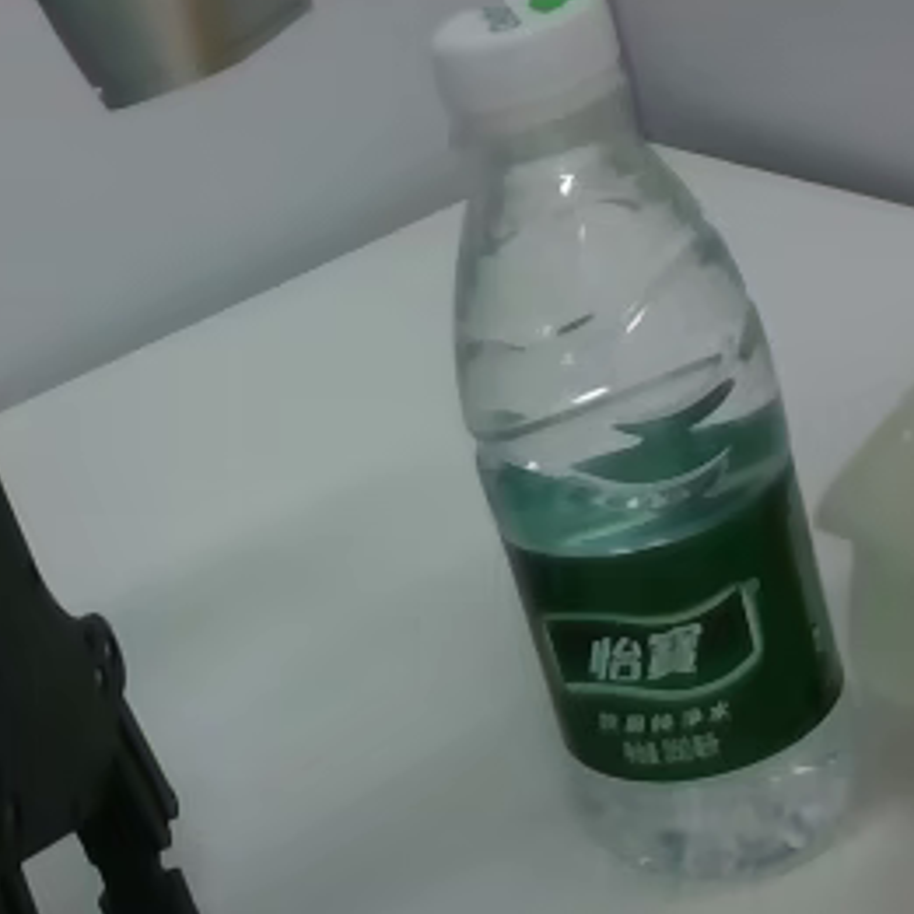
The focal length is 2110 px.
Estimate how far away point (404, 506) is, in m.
0.64
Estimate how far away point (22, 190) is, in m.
0.82
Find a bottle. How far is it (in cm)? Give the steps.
Location: (618, 379)
Edges: (482, 471), (778, 397)
Size in the image = sqrt((778 - 482)^2 + (471 - 397)^2) = 305 px
Physical size: about 5.6 cm
Depth = focal length * physical size / size in the image = 2110 * 5.6 / 305 = 38.7 cm
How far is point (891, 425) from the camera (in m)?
0.46
